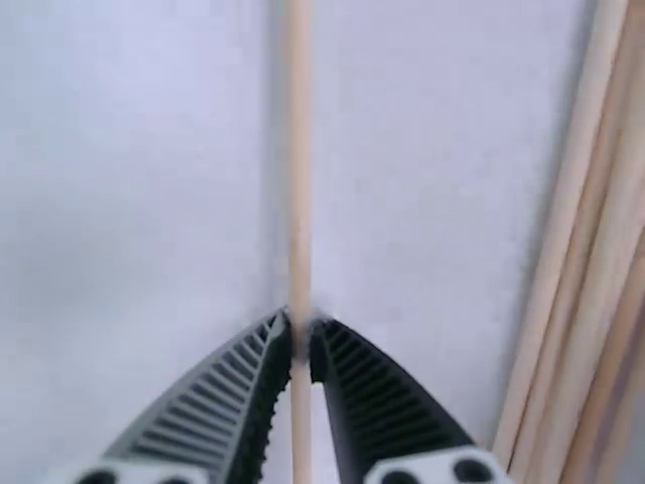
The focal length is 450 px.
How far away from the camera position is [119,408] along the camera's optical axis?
0.486 ft

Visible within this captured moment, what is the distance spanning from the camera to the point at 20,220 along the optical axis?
125mm

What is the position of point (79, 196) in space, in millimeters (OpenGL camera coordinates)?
(-65, 12, -122)

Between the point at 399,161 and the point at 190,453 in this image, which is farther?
the point at 399,161

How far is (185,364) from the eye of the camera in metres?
0.142

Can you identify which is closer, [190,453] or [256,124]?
[190,453]

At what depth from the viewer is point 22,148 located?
0.385 feet

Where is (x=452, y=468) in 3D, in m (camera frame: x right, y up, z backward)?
(0.021, -0.037, -0.076)

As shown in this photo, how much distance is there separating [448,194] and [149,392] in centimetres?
11.0

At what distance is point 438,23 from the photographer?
0.345 ft

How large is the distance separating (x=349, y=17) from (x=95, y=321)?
110 mm

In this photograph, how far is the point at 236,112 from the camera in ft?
0.373

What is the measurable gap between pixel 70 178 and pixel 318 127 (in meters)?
0.067

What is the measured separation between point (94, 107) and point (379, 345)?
0.101m

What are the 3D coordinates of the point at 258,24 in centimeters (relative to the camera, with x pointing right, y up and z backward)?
(-1.5, 5.1, -10.6)

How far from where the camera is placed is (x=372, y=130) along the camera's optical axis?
11.5cm

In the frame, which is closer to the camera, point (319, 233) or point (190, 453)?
point (190, 453)

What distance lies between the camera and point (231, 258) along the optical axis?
0.129 m

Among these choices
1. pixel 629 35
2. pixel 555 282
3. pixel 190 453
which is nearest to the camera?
pixel 190 453

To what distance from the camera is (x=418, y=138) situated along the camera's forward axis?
11.5 centimetres

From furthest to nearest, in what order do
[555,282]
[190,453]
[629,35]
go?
[555,282] → [629,35] → [190,453]

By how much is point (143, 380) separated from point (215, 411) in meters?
0.065

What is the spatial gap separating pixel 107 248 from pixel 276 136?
0.189 ft
